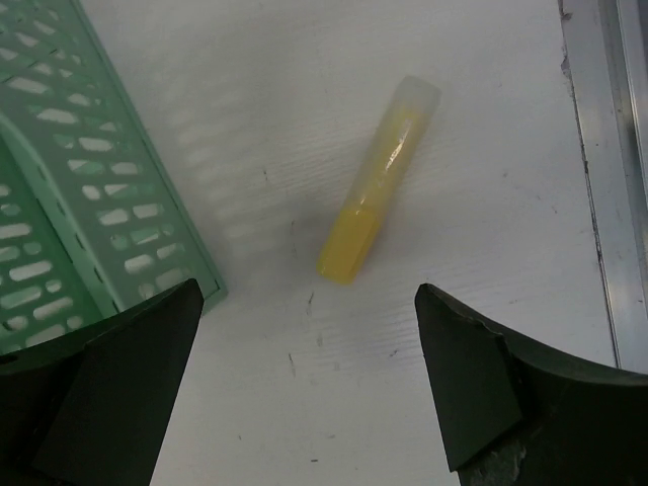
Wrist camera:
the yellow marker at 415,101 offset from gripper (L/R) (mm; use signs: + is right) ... 55
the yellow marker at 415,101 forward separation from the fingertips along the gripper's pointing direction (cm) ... 11
